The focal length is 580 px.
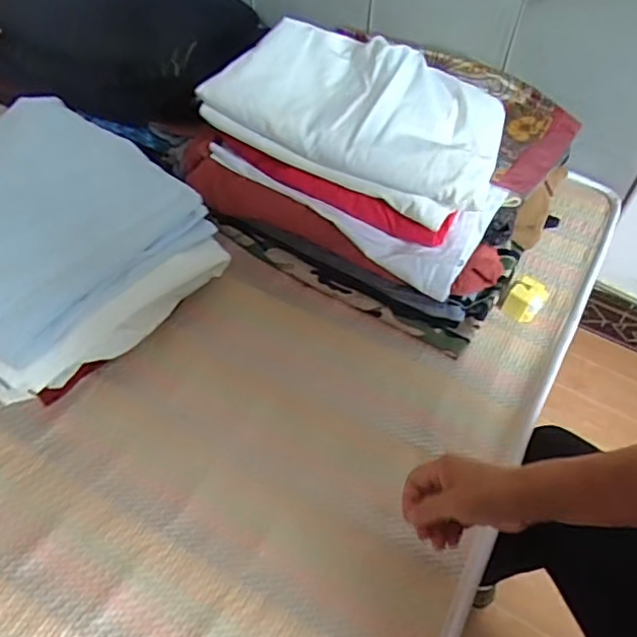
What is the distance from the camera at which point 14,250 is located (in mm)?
667

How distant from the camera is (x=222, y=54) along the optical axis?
832 millimetres

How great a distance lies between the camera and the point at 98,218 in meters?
0.706

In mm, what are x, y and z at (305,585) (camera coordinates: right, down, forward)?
(-12, 261, 572)

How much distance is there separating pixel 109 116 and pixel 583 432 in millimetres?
1096

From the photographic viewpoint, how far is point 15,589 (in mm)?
565

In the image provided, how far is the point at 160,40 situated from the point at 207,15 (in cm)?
7.7

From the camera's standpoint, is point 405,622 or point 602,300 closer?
point 405,622

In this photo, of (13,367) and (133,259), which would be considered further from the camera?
(133,259)

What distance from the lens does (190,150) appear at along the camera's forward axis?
838mm

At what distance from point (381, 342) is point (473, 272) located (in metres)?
0.151

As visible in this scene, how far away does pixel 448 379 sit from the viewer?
728 mm

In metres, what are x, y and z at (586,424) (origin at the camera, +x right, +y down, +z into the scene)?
(0.560, 0.221, 1.208)

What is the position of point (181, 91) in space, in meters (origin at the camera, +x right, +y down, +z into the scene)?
(-0.205, -0.338, 0.864)

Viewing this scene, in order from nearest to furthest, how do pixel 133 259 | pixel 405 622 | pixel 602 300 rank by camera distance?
pixel 405 622
pixel 133 259
pixel 602 300

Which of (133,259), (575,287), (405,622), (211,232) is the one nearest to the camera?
(405,622)

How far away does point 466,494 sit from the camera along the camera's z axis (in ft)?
1.637

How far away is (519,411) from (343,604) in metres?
0.310

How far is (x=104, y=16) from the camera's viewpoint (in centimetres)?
84.7

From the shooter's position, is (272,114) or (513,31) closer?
(272,114)

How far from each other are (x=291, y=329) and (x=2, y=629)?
17.65 inches

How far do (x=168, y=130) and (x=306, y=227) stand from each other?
0.314 metres

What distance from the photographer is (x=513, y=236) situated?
0.828m
